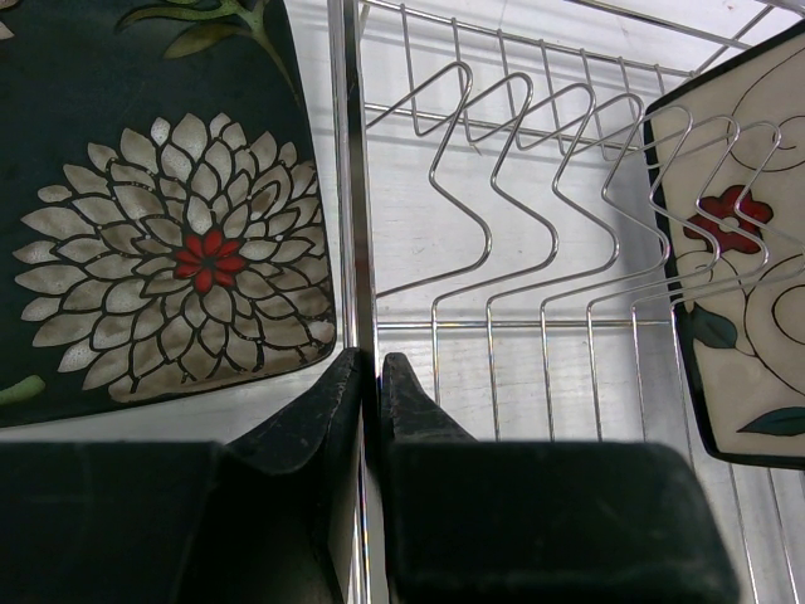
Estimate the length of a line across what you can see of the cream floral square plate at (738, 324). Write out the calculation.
Real span ~ 21.1 cm
Opposite edges: (725, 63), (725, 458)
Apparent span = 458 - 63 = 395 px
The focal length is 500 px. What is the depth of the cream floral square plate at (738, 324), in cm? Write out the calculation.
Depth = focal length * real span / apparent span = 500 * 21.1 / 395 = 26.7 cm
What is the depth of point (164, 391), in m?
0.189
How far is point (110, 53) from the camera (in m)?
0.219
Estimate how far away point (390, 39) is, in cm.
28.5
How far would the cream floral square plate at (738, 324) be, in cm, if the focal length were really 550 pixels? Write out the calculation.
Depth = focal length * real span / apparent span = 550 * 21.1 / 395 = 29.4 cm
